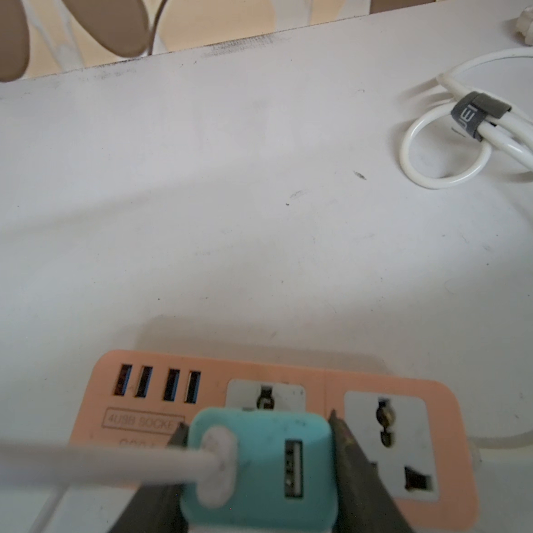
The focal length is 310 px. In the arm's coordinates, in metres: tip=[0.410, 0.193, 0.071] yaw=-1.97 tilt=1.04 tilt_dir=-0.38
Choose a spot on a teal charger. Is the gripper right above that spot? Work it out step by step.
Teal charger: at (263, 468)
Going straight down, the gripper lands at: (256, 443)
Gap right in the image ≈ 0.002 m
Gap up in the image ≈ -0.007 m
Image right, in the arm's axes = (cos(yaw), sin(yaw)) = (cos(-1.97), sin(-1.97)) = (-0.389, -0.921)
Image up, in the arm's axes = (-sin(yaw), cos(yaw)) = (0.921, -0.389)
Move = gap right × image right + gap up × image up = 0.002 × (-0.389, -0.921) + (-0.007) × (0.921, -0.389) = (-0.007, 0.001) m
New position = tip + move = (0.410, 0.193) + (-0.007, 0.001) = (0.403, 0.194) m
Distance to move = √((-0.007)² + 0.001²) = 0.007 m
Lined up (within 0.02 m)? 0.007 < 0.02, so yes
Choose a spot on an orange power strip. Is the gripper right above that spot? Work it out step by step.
Orange power strip: at (449, 427)
Going straight down, the gripper lands at: (256, 443)
Gap right in the image ≈ 0.079 m
Gap up in the image ≈ 0.008 m
Image right, in the arm's axes = (cos(yaw), sin(yaw)) = (cos(-1.97), sin(-1.97)) = (-0.389, -0.921)
Image up, in the arm's axes = (-sin(yaw), cos(yaw)) = (0.921, -0.389)
Move = gap right × image right + gap up × image up = 0.079 × (-0.389, -0.921) + 0.008 × (0.921, -0.389) = (-0.023, -0.076) m
New position = tip + move = (0.410, 0.193) + (-0.023, -0.076) = (0.387, 0.117) m
Distance to move = √((-0.023)² + (-0.076)²) = 0.079 m
Lined up (within 0.02 m)? 0.079 ≥ 0.02, so no
